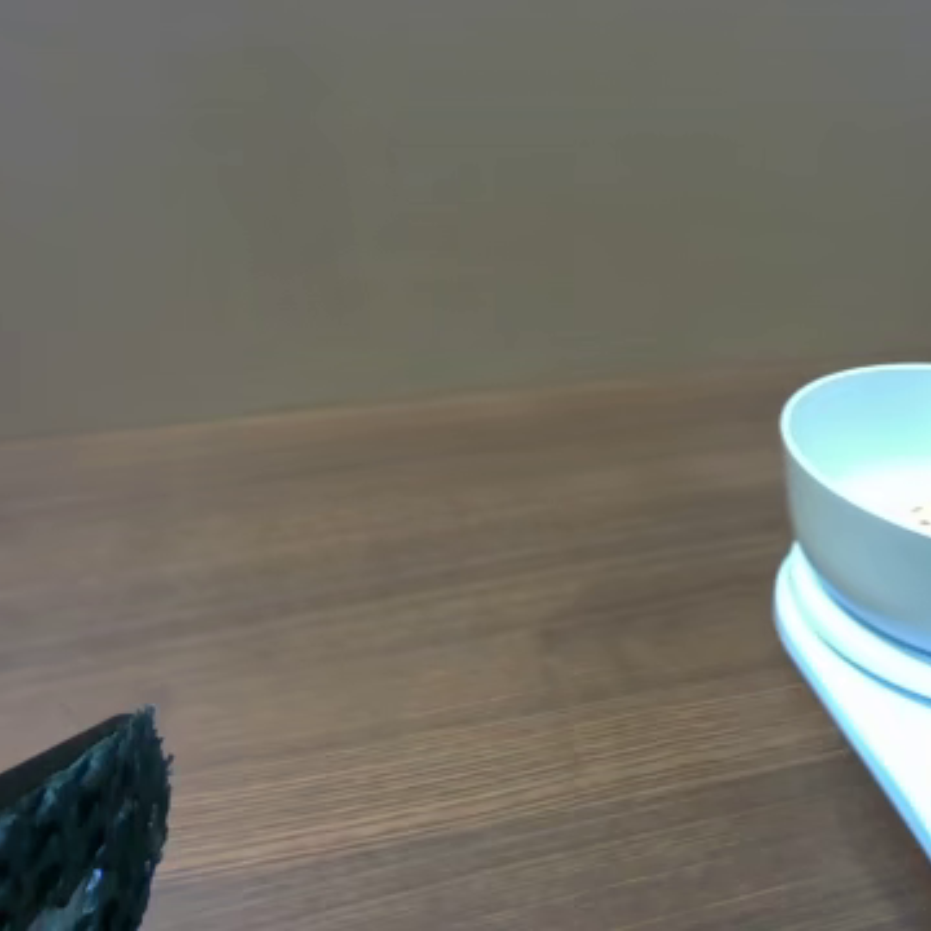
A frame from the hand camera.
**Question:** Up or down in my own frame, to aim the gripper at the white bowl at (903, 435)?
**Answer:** down

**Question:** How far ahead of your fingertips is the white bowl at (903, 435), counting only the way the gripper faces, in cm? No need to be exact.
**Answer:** 30 cm

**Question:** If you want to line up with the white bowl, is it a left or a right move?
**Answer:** right

